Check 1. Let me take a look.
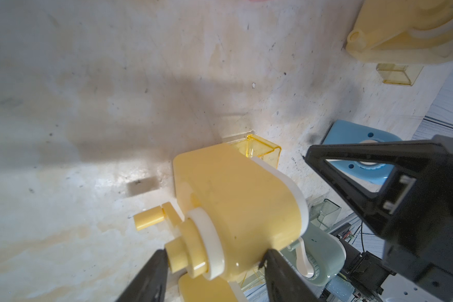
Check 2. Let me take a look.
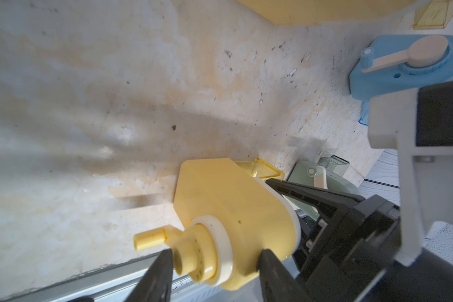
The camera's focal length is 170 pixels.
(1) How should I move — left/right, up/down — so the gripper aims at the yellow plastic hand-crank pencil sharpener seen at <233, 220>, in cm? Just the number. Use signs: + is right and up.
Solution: (1.4, 1.4)
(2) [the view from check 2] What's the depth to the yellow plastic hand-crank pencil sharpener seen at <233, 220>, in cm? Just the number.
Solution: 9.5
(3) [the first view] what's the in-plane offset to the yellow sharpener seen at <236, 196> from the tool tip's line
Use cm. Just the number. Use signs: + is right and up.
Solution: (1.6, 2.4)
